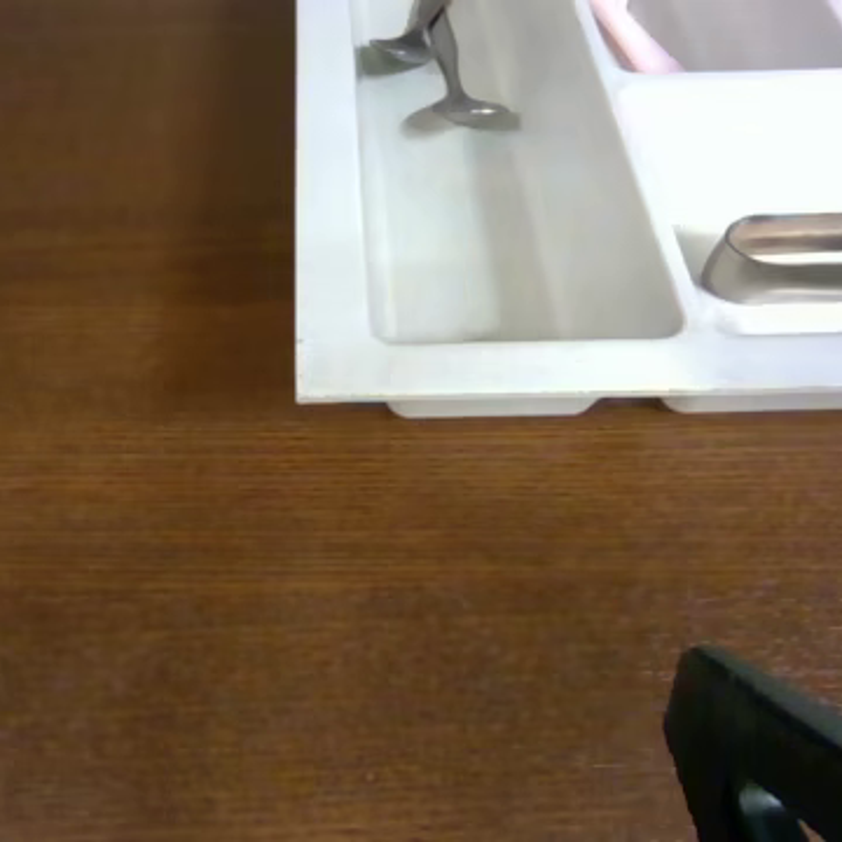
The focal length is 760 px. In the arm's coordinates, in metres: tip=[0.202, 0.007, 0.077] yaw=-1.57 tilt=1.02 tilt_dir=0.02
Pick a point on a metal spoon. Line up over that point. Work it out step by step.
Metal spoon: pixel (410, 47)
Going straight down, the gripper lands at: (318, 781)
Error right in the picture ~ 0.035 m
Error up in the picture ~ 0.272 m
Picture right, in the arm's axes = (cos(yaw), sin(yaw)) = (cos(-1.57), sin(-1.57)) = (0.001, -1.000)
Picture up, in the arm's axes = (-sin(yaw), cos(yaw)) = (1.000, 0.001)
Move = error right * picture right + error up * picture up = 0.035 * (0.001, -1.000) + 0.272 * (1.000, 0.001) = (0.272, -0.035) m
Goal = tip + move = (0.202, 0.007) + (0.272, -0.035) = (0.474, -0.028) m
Length of the move = sqrt(0.272**2 + (-0.035)**2) = 0.274 m
Lined up before moving (within 0.02 m)? 0.274 >= 0.02, so no
